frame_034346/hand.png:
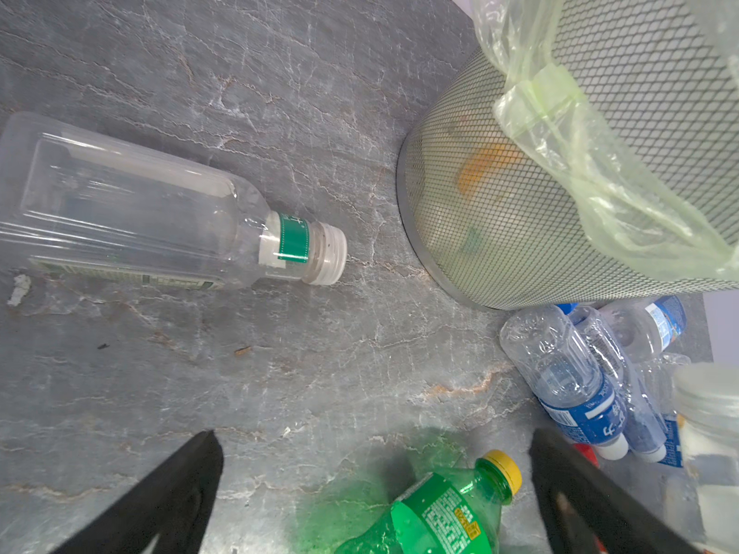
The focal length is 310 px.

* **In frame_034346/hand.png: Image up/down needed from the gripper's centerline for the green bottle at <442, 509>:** down
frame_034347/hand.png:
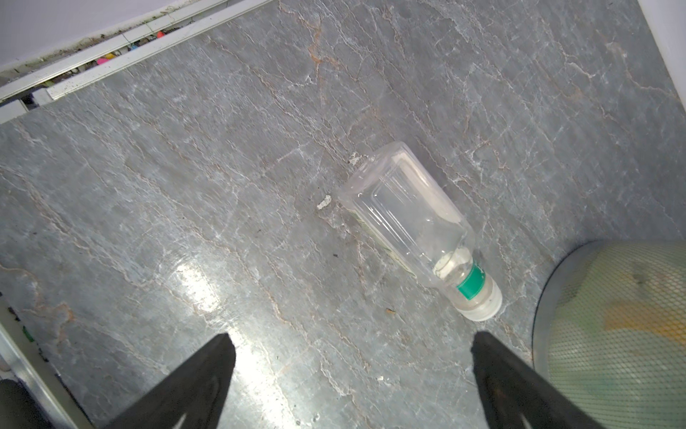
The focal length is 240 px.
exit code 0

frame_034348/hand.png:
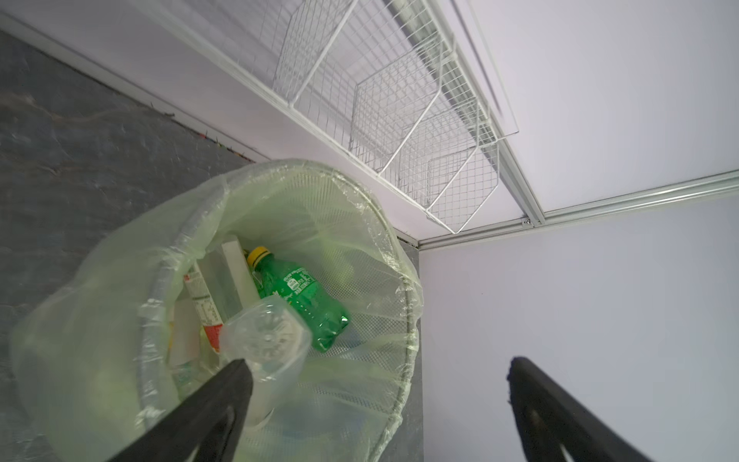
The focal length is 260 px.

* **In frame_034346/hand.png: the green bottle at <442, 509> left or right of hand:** right
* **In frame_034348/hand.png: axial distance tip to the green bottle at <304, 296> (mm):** 206
